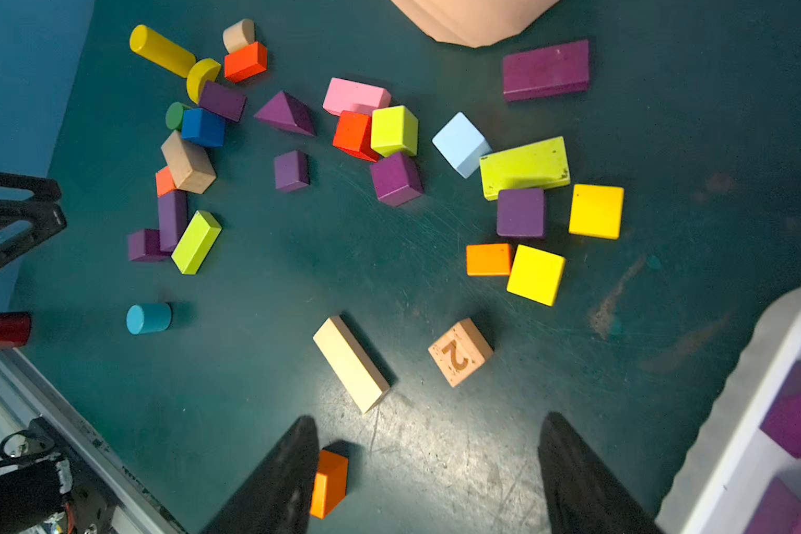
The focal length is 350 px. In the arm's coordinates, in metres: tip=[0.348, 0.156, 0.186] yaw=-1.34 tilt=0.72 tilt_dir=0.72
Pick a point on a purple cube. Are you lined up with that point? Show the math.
Purple cube: at (394, 170)
Where the gripper would land if lowered straight down: (512, 352)
Offset right in the picture: about -0.082 m
Offset up in the picture: about 0.128 m
Picture right, in the arm's axes = (cos(yaw), sin(yaw)) = (cos(-1.34), sin(-1.34)) = (0.229, -0.973)
Picture up, in the arm's axes = (-sin(yaw), cos(yaw)) = (0.973, 0.229)
Move = offset right * picture right + offset up * picture up = -0.082 * (0.229, -0.973) + 0.128 * (0.973, 0.229) = (0.106, 0.109) m
Target = tip + move = (0.348, 0.156) + (0.106, 0.109) = (0.454, 0.265) m
Distance to move = sqrt(0.106^2 + 0.109^2) = 0.152 m
Lined up (within 0.02 m)? 0.152 >= 0.02, so no
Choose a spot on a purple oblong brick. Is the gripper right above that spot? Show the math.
Purple oblong brick: at (543, 72)
Where the gripper would land if lowered straight down: (512, 352)
Offset right in the picture: about 0.030 m
Offset up in the picture: about 0.185 m
Picture right, in the arm's axes = (cos(yaw), sin(yaw)) = (cos(-1.34), sin(-1.34)) = (0.229, -0.973)
Picture up, in the arm's axes = (-sin(yaw), cos(yaw)) = (0.973, 0.229)
Move = offset right * picture right + offset up * picture up = 0.030 * (0.229, -0.973) + 0.185 * (0.973, 0.229) = (0.187, 0.013) m
Target = tip + move = (0.348, 0.156) + (0.187, 0.013) = (0.535, 0.169) m
Distance to move = sqrt(0.187^2 + 0.013^2) = 0.187 m
Lined up (within 0.02 m)? 0.187 >= 0.02, so no
